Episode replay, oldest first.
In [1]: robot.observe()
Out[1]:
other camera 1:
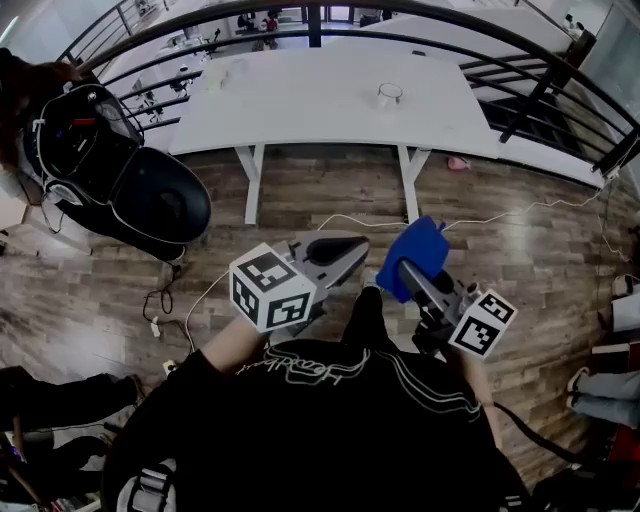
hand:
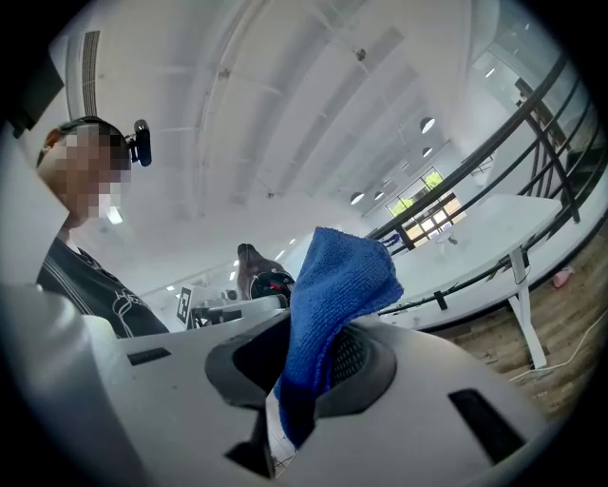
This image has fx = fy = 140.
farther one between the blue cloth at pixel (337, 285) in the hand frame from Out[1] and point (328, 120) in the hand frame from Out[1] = point (328, 120) in the hand frame from Out[1]
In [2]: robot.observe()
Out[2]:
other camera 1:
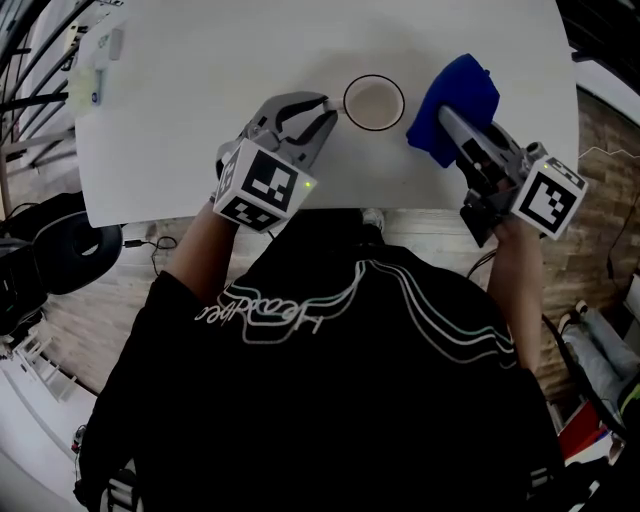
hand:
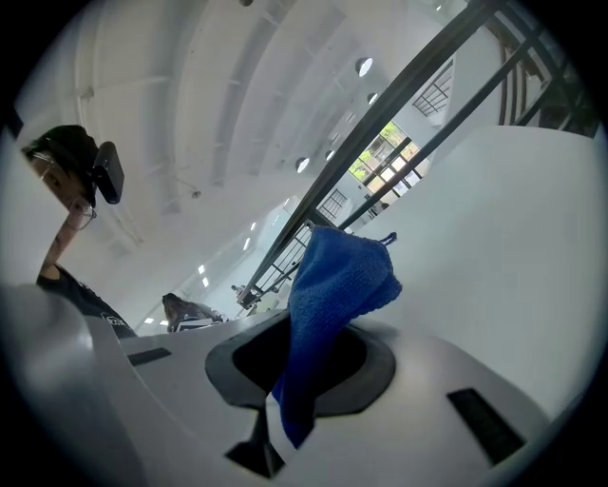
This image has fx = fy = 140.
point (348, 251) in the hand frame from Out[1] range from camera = 9.7 cm
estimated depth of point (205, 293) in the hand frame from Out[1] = 19.9 cm
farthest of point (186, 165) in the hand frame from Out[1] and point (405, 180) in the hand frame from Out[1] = point (405, 180) in the hand frame from Out[1]
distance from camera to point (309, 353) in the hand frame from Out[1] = 7.7 cm
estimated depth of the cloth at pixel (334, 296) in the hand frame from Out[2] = 8.6 cm
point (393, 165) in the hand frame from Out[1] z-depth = 569.4 cm
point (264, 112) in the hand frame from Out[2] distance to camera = 308.8 cm
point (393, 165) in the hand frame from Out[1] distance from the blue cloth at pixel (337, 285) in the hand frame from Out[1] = 795.0 cm
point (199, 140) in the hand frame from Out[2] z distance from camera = 238.5 cm
